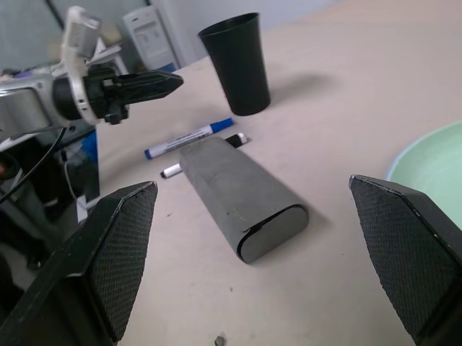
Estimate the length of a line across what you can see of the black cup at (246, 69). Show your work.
True size: about 13.8 cm
Opposite edges: (226, 19), (262, 109)
Size in the image = sqrt((262 - 226)^2 + (109 - 19)^2) = 97 px
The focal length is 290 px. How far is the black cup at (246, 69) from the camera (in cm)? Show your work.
Depth = focal length * true size / size in the image = 290 * 13.8 / 97 = 41.3 cm
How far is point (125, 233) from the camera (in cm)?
7.2
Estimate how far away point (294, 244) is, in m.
0.213
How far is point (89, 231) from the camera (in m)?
0.064
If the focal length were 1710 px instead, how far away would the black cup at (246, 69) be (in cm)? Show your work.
Depth = focal length * true size / size in the image = 1710 * 13.8 / 97 = 243.3 cm
